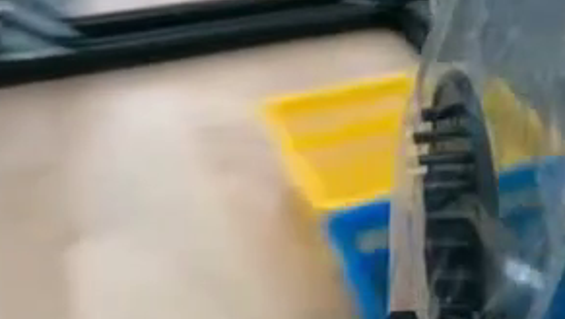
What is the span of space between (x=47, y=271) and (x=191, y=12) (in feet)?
1.01

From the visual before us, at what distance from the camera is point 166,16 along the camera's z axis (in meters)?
0.60

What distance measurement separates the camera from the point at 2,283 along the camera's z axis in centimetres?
36.3

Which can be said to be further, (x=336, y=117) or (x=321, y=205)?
(x=336, y=117)

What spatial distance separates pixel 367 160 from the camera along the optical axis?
42.3 centimetres

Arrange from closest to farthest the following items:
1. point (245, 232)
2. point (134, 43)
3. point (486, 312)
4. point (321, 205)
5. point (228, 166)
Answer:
point (486, 312)
point (321, 205)
point (245, 232)
point (228, 166)
point (134, 43)

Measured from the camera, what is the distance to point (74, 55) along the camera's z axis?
544 millimetres

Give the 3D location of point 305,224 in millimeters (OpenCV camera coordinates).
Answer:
(15, 40, 385)

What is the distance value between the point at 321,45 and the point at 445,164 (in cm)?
51.3

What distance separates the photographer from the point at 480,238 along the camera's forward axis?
7.5 centimetres

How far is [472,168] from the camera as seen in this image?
0.254 feet

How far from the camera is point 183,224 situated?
392 millimetres

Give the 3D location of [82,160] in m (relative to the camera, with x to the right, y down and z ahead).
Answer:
(-0.134, 0.002, 0.454)

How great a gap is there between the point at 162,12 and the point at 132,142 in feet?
0.59

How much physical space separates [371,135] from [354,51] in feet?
0.56

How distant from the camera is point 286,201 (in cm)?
40.4

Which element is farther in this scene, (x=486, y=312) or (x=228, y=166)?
(x=228, y=166)
